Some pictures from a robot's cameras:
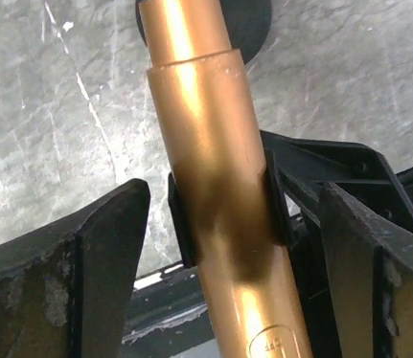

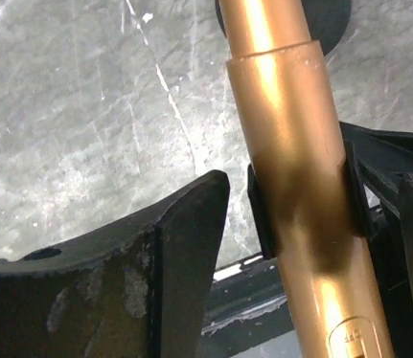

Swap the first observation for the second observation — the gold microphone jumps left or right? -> right
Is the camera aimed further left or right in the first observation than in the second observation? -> right
